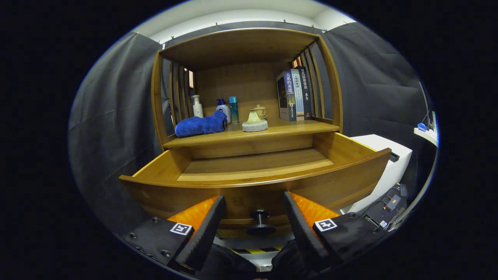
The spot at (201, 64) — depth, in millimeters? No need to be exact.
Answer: roughly 495 millimeters
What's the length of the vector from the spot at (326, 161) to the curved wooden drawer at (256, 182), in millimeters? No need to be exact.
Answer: roughly 342 millimeters
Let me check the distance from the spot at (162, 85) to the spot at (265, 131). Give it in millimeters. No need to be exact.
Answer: roughly 1172 millimeters
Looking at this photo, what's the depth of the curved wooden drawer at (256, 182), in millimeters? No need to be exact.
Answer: roughly 135 millimeters
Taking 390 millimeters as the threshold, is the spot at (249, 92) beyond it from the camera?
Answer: yes
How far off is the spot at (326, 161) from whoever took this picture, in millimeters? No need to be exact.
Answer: roughly 367 millimeters
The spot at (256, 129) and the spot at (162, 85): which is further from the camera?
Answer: the spot at (162, 85)
